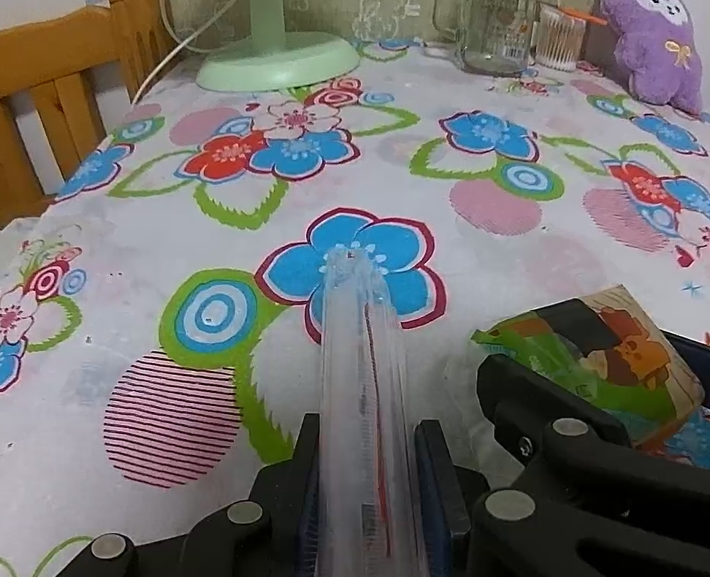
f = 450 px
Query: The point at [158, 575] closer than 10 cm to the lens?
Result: yes
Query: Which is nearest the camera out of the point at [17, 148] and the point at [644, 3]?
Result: the point at [644, 3]
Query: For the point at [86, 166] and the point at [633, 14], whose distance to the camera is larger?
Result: the point at [633, 14]
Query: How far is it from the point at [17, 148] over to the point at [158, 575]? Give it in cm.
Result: roughly 75.0 cm
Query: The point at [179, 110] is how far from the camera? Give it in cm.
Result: roughly 36.2 cm
